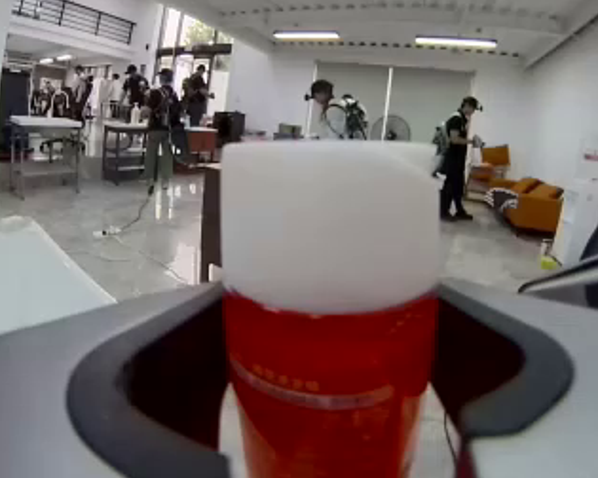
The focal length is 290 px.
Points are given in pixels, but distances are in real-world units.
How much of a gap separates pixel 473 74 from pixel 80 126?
5984mm

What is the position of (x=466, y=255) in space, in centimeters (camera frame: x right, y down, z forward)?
(162.8, 23.6, 264.5)

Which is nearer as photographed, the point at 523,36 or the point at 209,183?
the point at 209,183

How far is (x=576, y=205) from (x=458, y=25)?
2702 millimetres

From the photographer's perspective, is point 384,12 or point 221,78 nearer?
point 384,12

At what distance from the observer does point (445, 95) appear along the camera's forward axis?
163.51 inches

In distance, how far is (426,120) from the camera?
4.42 meters

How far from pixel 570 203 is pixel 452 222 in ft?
4.89

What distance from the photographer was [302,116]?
15.993ft

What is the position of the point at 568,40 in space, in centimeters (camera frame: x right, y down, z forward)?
(380.4, -241.5, 230.7)

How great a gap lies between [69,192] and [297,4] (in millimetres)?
3999

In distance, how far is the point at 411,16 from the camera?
9.402 feet

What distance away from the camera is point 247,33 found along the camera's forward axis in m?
4.17

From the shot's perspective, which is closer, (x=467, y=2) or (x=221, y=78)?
(x=467, y=2)

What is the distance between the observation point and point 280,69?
464.2 centimetres

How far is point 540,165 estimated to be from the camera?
3.63m

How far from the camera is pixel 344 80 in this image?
14.685 ft
